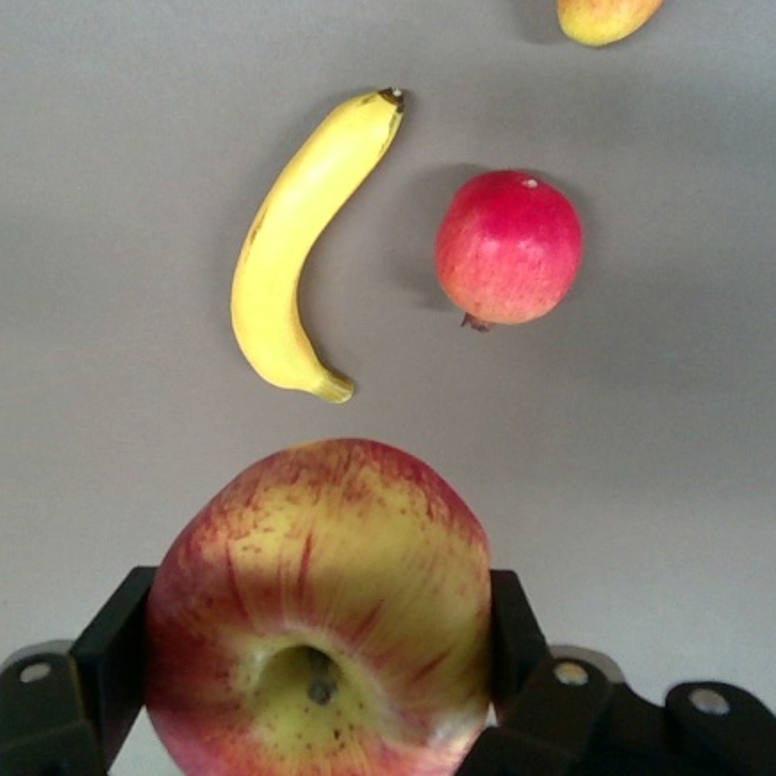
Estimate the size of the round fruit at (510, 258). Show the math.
Real size: about 7.8 cm
Endpoints: (494, 172), (522, 321)
Apparent size = sqrt((522 - 494)^2 + (321 - 172)^2) = 152 px
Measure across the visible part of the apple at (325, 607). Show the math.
Real size: about 6.5 cm
Endpoints: (147, 607), (489, 607)
Apparent size = 489 - 147 = 342 px
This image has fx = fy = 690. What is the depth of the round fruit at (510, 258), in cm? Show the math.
Distance = focal length * real size / apparent size = 690 * 7.8 / 152 = 35.4 cm
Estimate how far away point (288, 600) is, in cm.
11.8
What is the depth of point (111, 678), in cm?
12.1
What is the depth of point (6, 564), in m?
0.54
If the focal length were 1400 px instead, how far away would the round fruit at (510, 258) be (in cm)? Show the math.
Distance = focal length * real size / apparent size = 1400 * 7.8 / 152 = 71.8 cm
